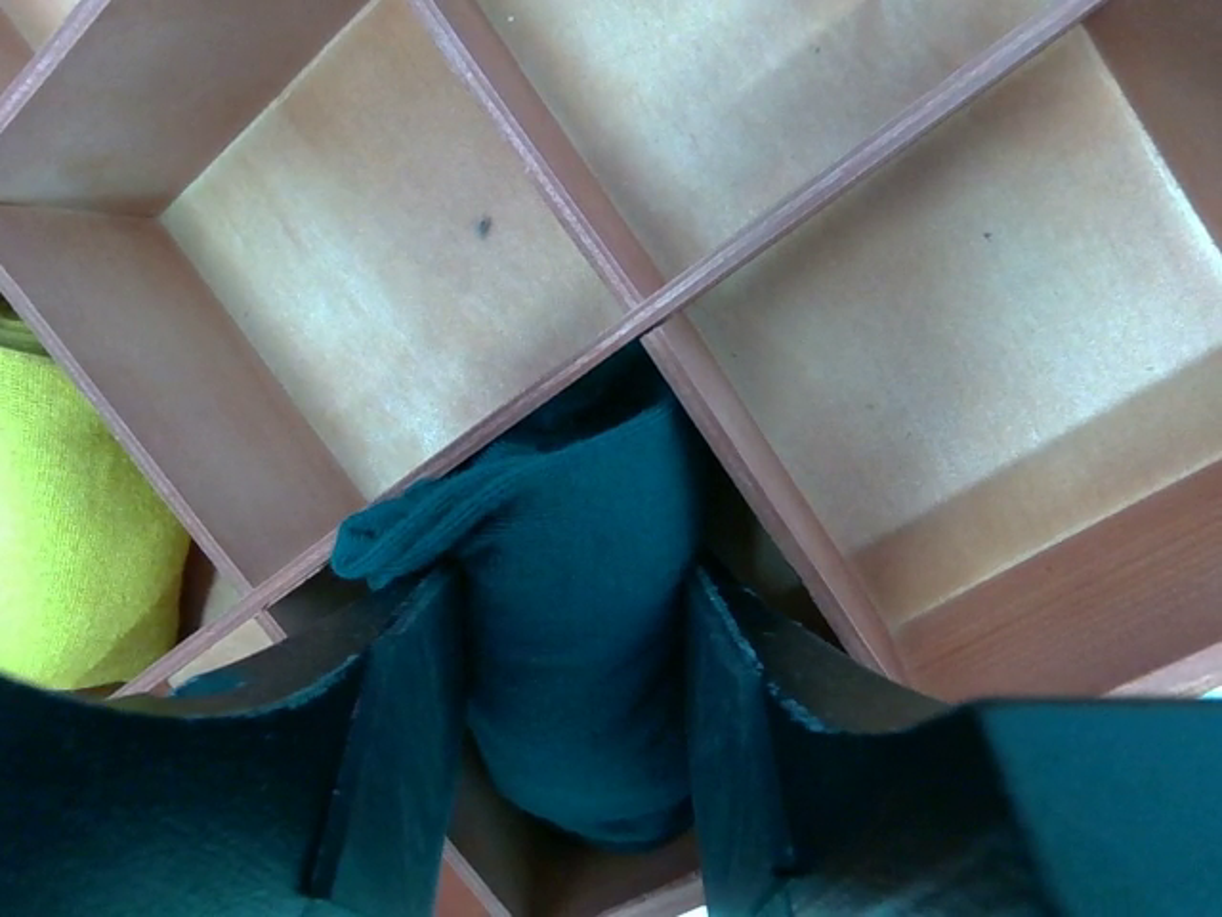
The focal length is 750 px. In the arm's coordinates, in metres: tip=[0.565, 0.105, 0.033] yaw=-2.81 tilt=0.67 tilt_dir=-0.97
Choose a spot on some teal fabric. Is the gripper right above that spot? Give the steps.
Teal fabric: at (569, 524)
Going straight down, the gripper lands at: (578, 552)
Gap right in the image: about 0.008 m
Gap up in the image: about 0.017 m
Image right, in the arm's axes = (cos(yaw), sin(yaw)) = (cos(-2.81), sin(-2.81)) = (-0.946, -0.326)
Image up, in the arm's axes = (-sin(yaw), cos(yaw)) = (0.326, -0.946)
Move = gap right * image right + gap up * image up = 0.008 * (-0.946, -0.326) + 0.017 * (0.326, -0.946) = (-0.002, -0.019) m
Goal = tip + move = (0.565, 0.105) + (-0.002, -0.019) = (0.563, 0.086) m
Length of the move = sqrt((-0.002)^2 + (-0.019)^2) = 0.019 m
Lined up (within 0.02 m)? 0.019 < 0.02, so yes
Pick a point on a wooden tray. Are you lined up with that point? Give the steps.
Wooden tray: at (319, 237)
Going straight down, the gripper lands at: (578, 552)
Gap right in the image: about -0.059 m
Gap up in the image: about 0.061 m
Image right, in the arm's axes = (cos(yaw), sin(yaw)) = (cos(-2.81), sin(-2.81)) = (-0.946, -0.326)
Image up, in the arm's axes = (-sin(yaw), cos(yaw)) = (0.326, -0.946)
Move = gap right * image right + gap up * image up = -0.059 * (-0.946, -0.326) + 0.061 * (0.326, -0.946) = (0.076, -0.038) m
Goal = tip + move = (0.565, 0.105) + (0.076, -0.038) = (0.641, 0.067) m
Length of the move = sqrt(0.076^2 + (-0.038)^2) = 0.085 m
Lined up (within 0.02 m)? 0.085 >= 0.02, so no
